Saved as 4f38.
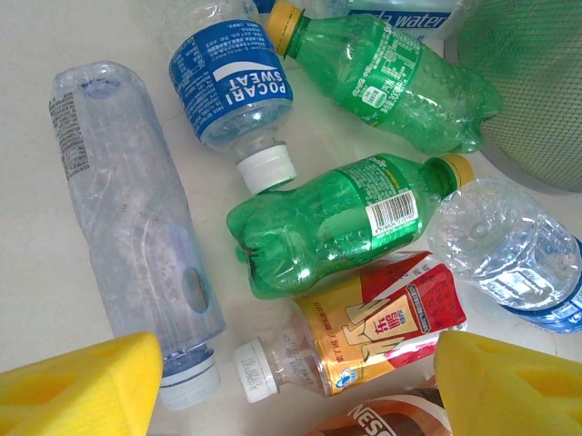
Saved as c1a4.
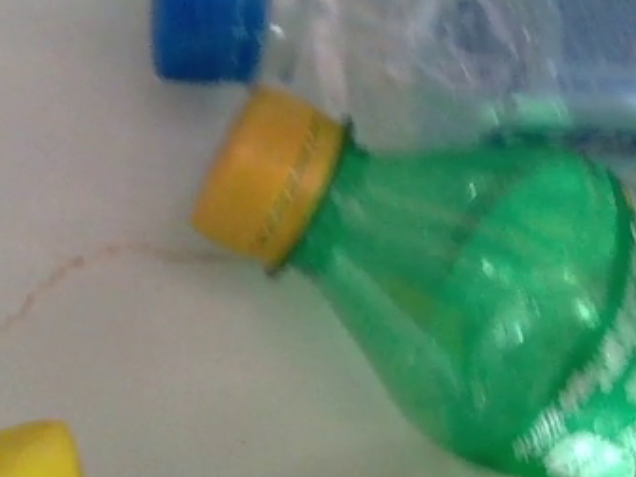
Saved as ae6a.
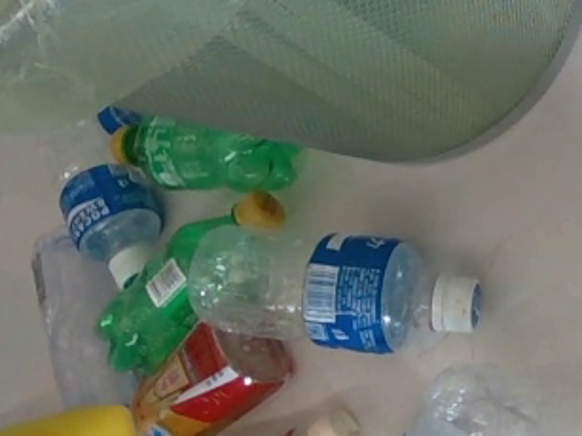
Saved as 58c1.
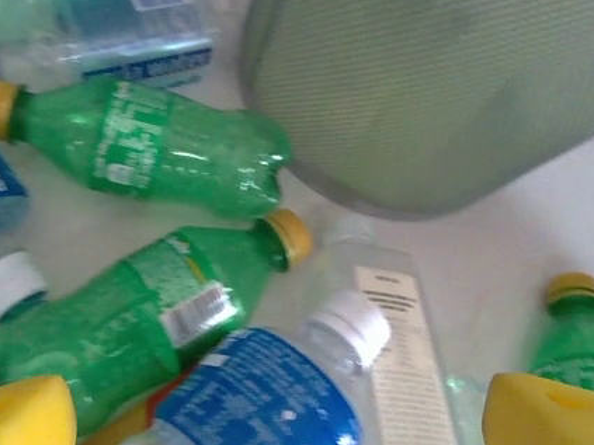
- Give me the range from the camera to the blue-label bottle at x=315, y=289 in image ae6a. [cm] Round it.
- Roughly 40 cm.
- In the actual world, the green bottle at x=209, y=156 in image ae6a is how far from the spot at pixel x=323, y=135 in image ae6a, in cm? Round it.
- Roughly 14 cm.
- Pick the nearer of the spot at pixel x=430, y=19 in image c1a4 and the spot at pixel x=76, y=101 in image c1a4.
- The spot at pixel x=430, y=19 in image c1a4.
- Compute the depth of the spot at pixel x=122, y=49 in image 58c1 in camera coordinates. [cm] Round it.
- Roughly 29 cm.
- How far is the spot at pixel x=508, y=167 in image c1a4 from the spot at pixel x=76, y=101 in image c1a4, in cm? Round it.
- Roughly 9 cm.
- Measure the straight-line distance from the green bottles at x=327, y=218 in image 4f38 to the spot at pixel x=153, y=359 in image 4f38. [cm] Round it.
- Roughly 12 cm.
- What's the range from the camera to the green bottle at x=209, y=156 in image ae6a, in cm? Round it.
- Roughly 49 cm.
